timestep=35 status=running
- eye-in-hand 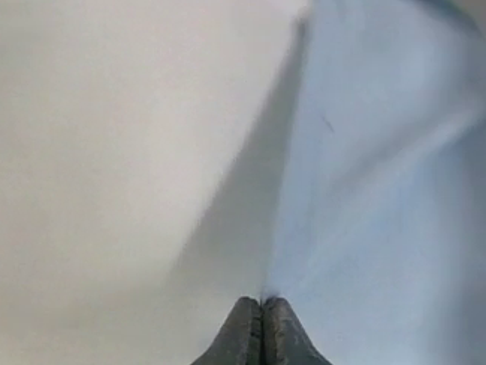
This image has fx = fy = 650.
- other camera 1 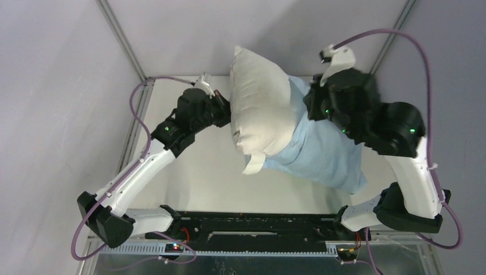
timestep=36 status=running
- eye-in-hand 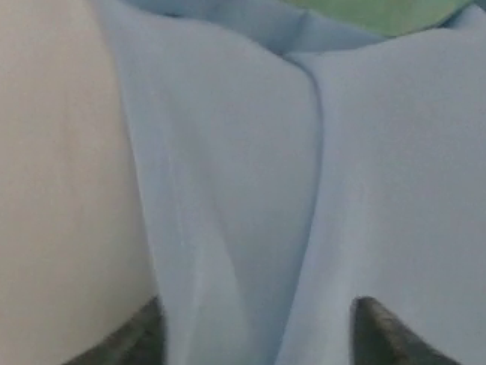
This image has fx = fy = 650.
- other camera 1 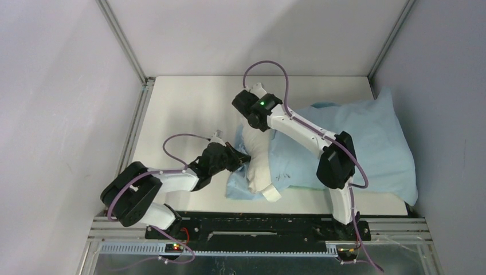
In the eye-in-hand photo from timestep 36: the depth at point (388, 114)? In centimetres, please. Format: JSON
{"result_cm": 20.9}
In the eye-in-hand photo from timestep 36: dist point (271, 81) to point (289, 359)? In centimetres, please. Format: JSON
{"result_cm": 8.2}
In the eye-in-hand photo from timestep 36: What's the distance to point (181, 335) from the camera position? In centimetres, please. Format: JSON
{"result_cm": 15.2}
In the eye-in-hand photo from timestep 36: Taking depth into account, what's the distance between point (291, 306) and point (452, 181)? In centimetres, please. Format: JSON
{"result_cm": 7.7}
